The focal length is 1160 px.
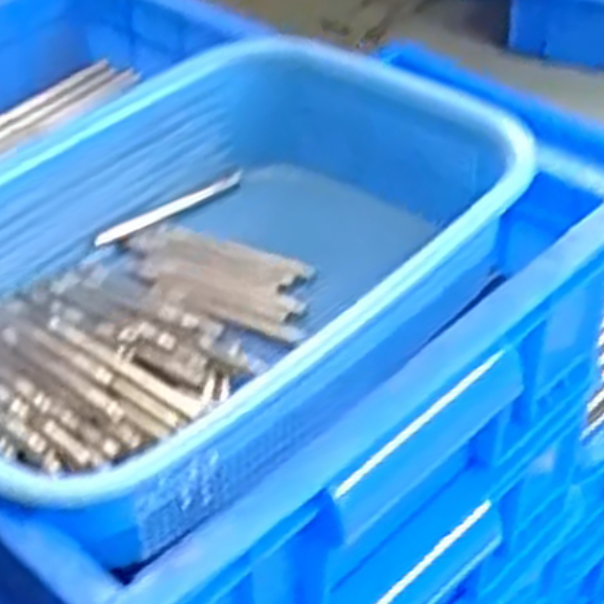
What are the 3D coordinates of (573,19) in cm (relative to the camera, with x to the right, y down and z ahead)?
(34.3, -35.8, 150.7)

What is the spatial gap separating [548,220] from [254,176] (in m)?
0.170

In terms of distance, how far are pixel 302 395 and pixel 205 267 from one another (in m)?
0.132

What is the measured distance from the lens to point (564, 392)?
56.8cm

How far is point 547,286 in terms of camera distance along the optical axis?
0.473 m

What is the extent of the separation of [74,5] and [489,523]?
15.60 inches

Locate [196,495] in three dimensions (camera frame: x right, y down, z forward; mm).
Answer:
(-39, 72, 426)

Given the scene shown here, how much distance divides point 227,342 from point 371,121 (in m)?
0.142

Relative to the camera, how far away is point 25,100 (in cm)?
70.3

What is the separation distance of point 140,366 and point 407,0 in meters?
1.414

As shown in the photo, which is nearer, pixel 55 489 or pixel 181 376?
pixel 55 489

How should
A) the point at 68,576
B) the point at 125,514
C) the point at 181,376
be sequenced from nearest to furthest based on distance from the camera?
the point at 68,576 < the point at 125,514 < the point at 181,376

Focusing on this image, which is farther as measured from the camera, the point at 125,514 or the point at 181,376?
the point at 181,376

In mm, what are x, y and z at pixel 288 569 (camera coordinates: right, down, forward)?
(-6, 107, 462)

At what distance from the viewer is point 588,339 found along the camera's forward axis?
569 mm

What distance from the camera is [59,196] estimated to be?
0.569m

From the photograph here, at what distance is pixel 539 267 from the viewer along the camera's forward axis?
47.7 centimetres

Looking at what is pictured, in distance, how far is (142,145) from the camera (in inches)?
23.17

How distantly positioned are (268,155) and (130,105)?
0.084 metres

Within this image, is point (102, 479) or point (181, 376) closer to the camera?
point (102, 479)

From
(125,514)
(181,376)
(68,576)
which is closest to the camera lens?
(68,576)

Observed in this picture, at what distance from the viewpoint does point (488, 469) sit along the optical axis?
53.9cm

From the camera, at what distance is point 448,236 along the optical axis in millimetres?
471
